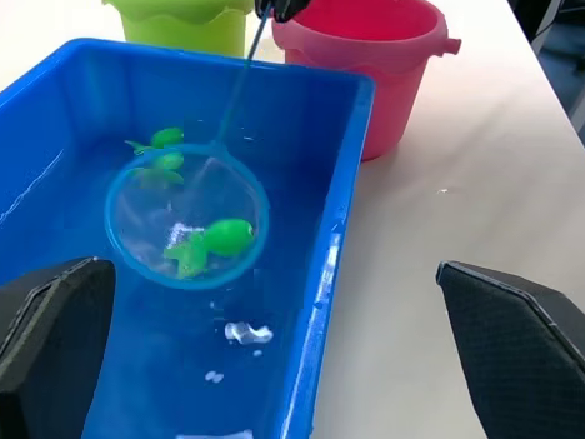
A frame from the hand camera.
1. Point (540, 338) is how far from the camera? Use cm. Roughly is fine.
about 7 cm
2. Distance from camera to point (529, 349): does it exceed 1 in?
yes
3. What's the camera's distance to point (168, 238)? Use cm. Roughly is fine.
about 23 cm
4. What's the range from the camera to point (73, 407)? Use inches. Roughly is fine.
about 3 in
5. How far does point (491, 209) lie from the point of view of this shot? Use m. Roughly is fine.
about 0.32 m
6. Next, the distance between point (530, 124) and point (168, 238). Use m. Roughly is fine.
about 0.31 m
